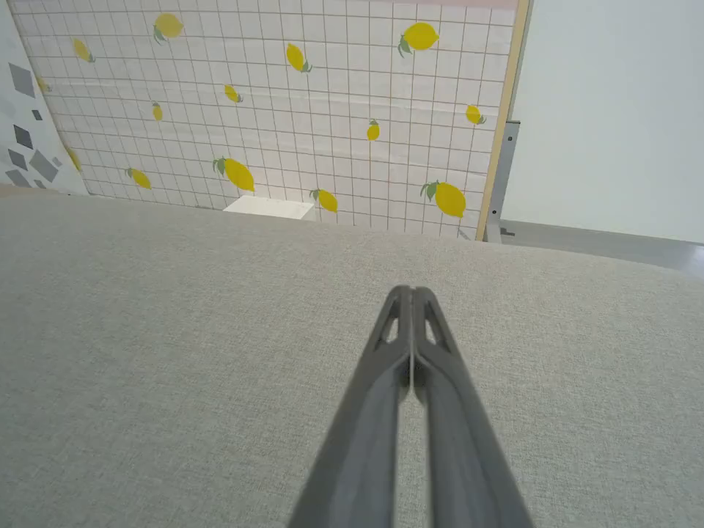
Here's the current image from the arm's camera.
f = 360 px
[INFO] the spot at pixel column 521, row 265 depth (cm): 39
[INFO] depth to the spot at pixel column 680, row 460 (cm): 20
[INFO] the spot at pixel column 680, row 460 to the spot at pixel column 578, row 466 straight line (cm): 7
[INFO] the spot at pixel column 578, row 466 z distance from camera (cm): 21
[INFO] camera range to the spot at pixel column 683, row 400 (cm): 24
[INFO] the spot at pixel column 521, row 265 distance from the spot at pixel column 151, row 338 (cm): 36
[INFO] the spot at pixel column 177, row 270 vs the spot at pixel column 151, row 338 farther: spot at pixel column 177, row 270
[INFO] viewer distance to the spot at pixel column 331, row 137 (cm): 91
